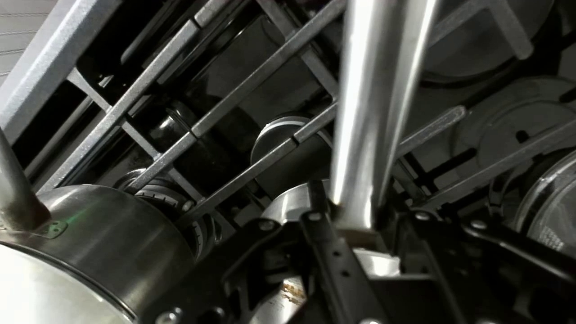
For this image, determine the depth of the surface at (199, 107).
around 31 cm

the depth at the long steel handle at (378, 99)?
around 12 cm

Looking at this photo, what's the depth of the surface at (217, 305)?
around 8 cm

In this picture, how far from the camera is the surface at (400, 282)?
around 9 cm

